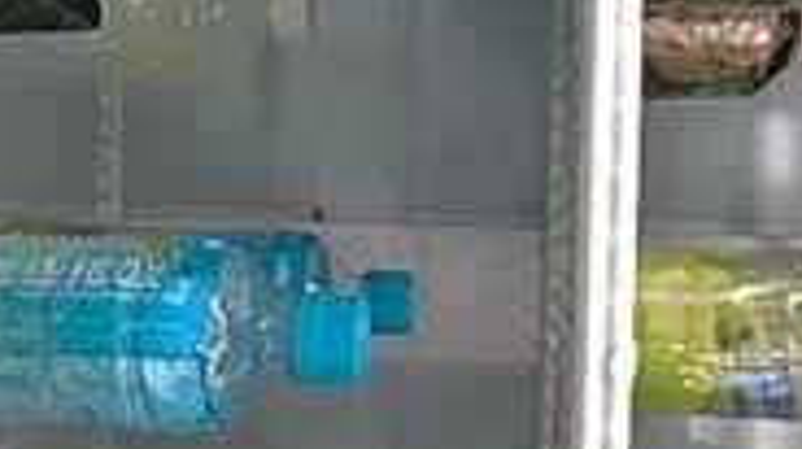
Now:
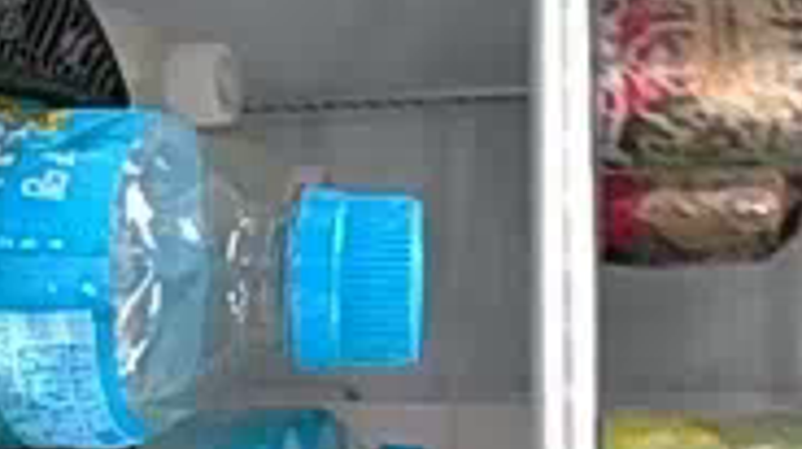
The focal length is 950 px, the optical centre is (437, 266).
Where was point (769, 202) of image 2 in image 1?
[762, 37]
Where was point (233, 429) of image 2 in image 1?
hidden
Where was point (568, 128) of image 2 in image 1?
out of view
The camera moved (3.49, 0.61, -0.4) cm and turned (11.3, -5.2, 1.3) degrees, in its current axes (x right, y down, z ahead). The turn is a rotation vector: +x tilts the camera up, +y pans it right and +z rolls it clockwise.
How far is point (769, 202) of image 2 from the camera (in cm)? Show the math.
Same point in image 1: (762, 37)
Lens distortion: small
Corrected for the turn = (762, 37) rotated by (-11.3, 5.2, -1.3) degrees = (848, 216)
Disparity in x = 848 - 769 = 79 px
Pixels from centre = 848 - 437 = 411 px
Depth = (focal length * move right - pixels from centre * move ahead) / disparity = (950 * 3.49 - 411 * (-0.4)) / 79 = (3315.5 - (-164.4)) / 79 = 3479.9 / 79 = 44.0 cm
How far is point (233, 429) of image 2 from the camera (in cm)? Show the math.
Same point in image 1: hidden, so can't triangulate
Depth by eye ~ 43.0 cm
